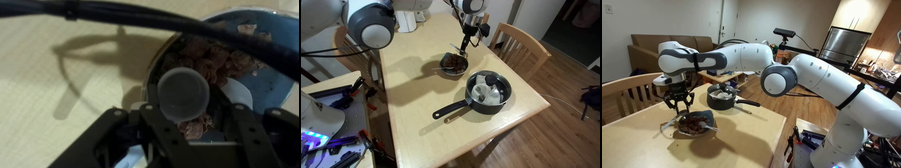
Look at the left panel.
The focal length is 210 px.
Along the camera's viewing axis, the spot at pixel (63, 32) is 7.8 in out.
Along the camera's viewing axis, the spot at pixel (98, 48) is 8.4 in out.
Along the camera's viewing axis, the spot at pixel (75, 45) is 8.2 in out.
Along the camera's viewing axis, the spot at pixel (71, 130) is 10.5 in out.
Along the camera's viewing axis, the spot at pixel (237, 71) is 9.2 in out.
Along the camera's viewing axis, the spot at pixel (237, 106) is 5.1 in out.
